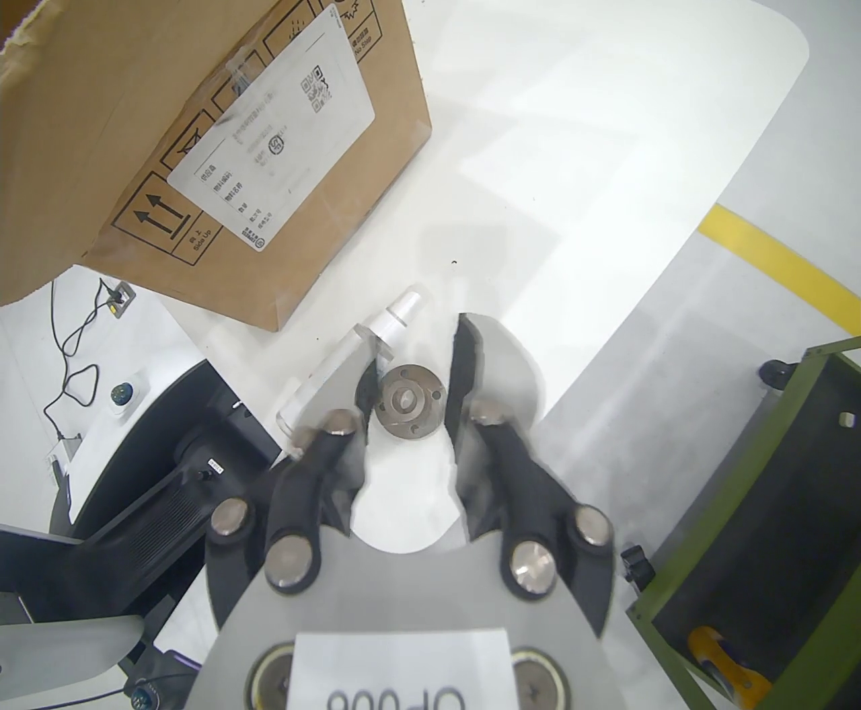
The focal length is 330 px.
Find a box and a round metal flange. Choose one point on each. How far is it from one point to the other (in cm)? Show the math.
Box: pixel (109, 218), depth ≈ 14.0 cm
Round metal flange: pixel (411, 407), depth ≈ 23.7 cm
Gap in the image plane ≈ 17.1 cm
Depth gap = 23.7 - 14.0 = 9.7 cm
Distance = sqrt(gap in the image plane^2 + depth gap^2) = sqrt(17.1^2 + 9.7^2) = 19.7 cm
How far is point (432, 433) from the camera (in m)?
0.241
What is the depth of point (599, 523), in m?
0.066
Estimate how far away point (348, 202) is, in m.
0.263
